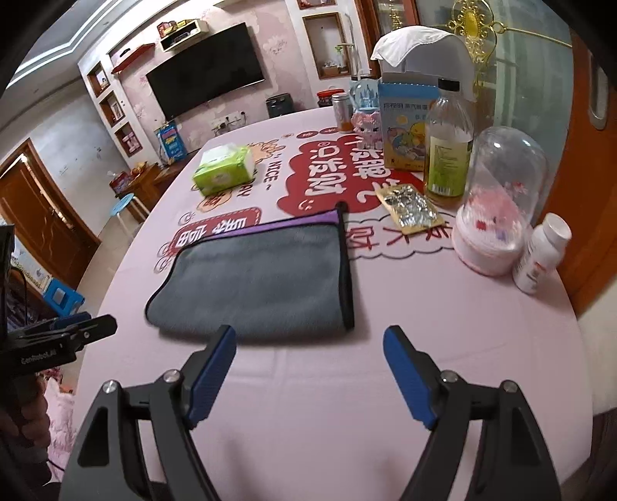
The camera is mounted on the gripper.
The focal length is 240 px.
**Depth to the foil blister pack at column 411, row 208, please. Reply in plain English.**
It's 13.0 in away.

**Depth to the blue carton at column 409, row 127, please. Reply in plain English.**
It's 13.3 in away.

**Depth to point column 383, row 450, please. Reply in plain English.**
It's 6.4 in away.

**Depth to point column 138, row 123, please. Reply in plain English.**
It's 66.9 in away.

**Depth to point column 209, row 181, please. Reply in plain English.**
It's 19.2 in away.

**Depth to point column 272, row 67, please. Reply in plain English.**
It's 59.1 in away.

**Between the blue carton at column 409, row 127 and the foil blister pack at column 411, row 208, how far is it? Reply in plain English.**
Best guess: 6.2 in.

